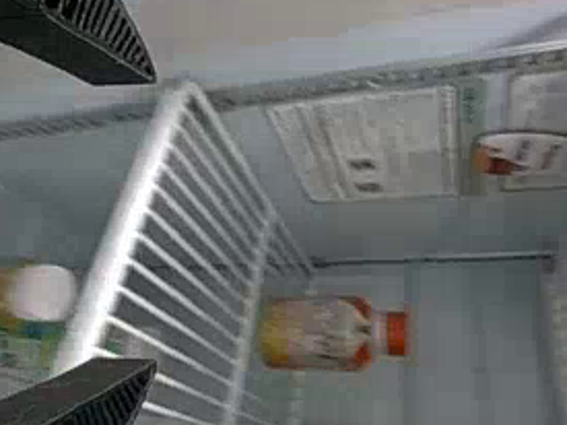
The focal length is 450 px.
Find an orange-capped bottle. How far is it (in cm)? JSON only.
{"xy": [324, 333], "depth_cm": 37.3}
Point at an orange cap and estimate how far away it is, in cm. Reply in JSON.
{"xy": [396, 316], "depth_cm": 37.8}
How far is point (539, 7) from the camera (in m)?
0.253
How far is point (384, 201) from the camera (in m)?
0.436
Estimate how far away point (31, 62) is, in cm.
33.1
